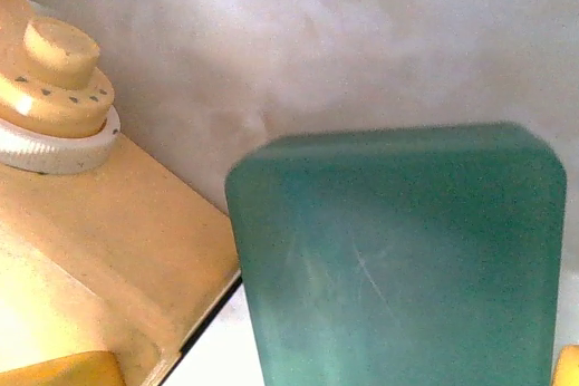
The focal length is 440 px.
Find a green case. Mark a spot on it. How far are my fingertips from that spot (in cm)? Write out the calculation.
Where the fingertips would meet: at (337, 369), depth ≈ 9.3 cm
Green case: at (399, 249), depth ≈ 9.2 cm
Forward = object depth - fingertip depth = 9.2 - 9.3 = -0.1 cm
Right of the fingertips ≈ 1.3 cm
Down from the fingertips ≈ -2.6 cm
Distance = √(forward² + right² + down²) = √((-0.1)² + 1.3² + (-2.6)²) = 2.9 cm
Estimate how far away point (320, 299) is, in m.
0.10
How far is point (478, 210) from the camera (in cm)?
8.5
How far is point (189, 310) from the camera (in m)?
0.10
